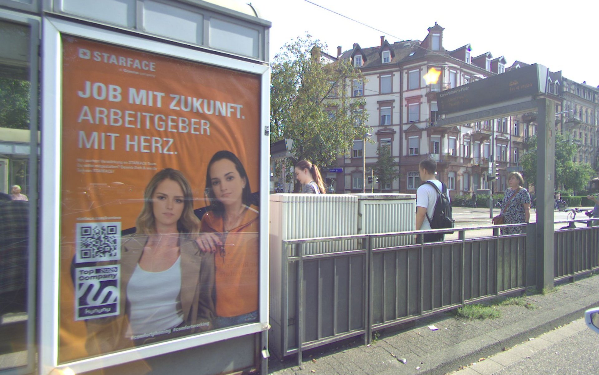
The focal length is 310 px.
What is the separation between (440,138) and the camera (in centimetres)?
3404

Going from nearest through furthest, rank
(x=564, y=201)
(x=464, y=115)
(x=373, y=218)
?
(x=373, y=218), (x=464, y=115), (x=564, y=201)

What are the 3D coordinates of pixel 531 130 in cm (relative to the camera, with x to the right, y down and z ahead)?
(3322, -828, 4447)

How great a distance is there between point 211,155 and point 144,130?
42cm

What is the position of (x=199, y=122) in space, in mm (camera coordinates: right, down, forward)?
(-676, -429, 2026)

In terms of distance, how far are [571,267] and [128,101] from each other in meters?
6.50

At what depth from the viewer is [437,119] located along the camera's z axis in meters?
5.72

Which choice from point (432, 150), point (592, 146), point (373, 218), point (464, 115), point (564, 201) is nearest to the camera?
point (373, 218)

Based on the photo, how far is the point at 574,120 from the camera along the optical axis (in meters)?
48.2

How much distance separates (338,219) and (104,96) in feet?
6.30

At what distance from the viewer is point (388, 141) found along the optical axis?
36.3 meters

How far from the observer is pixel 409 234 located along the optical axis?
311 centimetres

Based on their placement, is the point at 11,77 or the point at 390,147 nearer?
the point at 11,77

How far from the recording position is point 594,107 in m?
54.7

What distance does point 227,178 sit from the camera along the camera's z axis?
212 centimetres

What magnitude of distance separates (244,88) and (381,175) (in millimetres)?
30923

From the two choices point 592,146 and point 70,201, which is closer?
point 70,201

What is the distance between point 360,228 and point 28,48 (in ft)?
8.52

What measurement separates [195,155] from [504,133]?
47.5 m

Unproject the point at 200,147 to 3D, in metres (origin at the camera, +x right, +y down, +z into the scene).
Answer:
(-0.67, -0.27, 2.03)

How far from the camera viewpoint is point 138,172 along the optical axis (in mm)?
1858

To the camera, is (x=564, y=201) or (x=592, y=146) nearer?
(x=564, y=201)

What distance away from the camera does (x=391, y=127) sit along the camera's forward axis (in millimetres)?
36021
